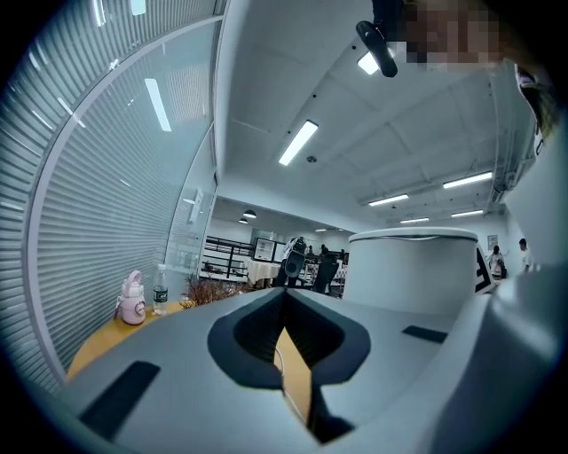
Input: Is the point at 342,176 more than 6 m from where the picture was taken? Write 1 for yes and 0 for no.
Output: 0
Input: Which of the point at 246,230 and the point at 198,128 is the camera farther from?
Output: the point at 246,230
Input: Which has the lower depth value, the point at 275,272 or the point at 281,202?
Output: the point at 275,272
